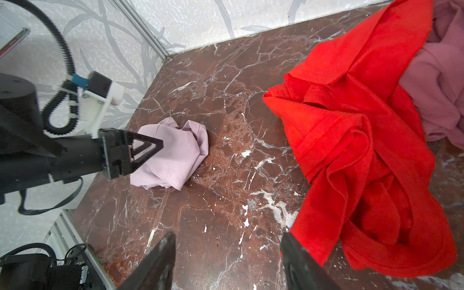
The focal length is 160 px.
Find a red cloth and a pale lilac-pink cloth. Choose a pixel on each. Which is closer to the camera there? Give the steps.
Red cloth: at (390, 158), depth ~ 19.2 cm
Pale lilac-pink cloth: at (166, 170), depth ~ 36.0 cm
Depths: 19.2 < 36.0
Closer to the camera: red cloth
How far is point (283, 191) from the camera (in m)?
0.274
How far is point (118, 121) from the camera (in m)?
0.702
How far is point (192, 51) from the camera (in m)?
0.658
